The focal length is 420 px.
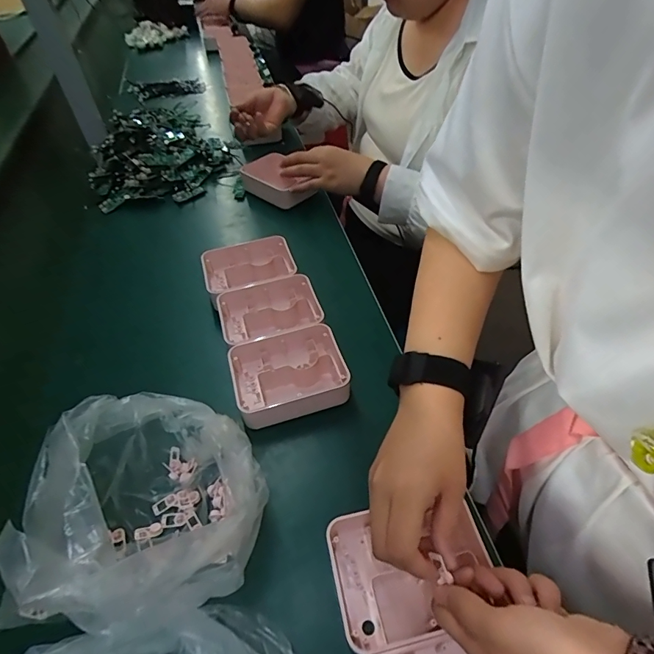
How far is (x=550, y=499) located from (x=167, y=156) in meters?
0.819

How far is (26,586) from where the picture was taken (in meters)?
0.225

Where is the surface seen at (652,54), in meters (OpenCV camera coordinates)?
(0.126, -0.105, 0.162)

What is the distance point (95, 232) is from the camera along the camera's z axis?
74.4cm

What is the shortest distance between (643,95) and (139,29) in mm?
1717

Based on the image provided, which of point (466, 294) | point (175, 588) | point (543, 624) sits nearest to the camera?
point (543, 624)

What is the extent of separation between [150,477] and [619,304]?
0.417m

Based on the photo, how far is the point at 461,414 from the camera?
305mm

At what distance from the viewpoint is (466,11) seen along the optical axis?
64.5 centimetres

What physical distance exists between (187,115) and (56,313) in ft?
1.859

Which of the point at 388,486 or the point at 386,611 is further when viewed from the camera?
the point at 386,611

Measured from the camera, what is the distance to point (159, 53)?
138.0 centimetres

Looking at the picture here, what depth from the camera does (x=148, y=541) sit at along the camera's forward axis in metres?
0.389

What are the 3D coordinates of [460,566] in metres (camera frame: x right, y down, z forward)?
(0.088, 0.159, 0.278)

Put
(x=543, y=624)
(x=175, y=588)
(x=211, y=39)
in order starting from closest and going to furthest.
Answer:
(x=543, y=624) < (x=175, y=588) < (x=211, y=39)

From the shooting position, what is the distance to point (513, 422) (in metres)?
0.392

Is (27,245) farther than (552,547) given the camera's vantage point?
Yes

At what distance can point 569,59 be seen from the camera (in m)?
0.187

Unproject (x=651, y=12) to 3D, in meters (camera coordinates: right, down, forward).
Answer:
(0.123, -0.119, 0.159)

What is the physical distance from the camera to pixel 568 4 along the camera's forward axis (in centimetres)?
17.8

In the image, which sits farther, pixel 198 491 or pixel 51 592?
pixel 198 491

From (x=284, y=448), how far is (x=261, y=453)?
27 millimetres

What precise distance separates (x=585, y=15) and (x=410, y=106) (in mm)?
636
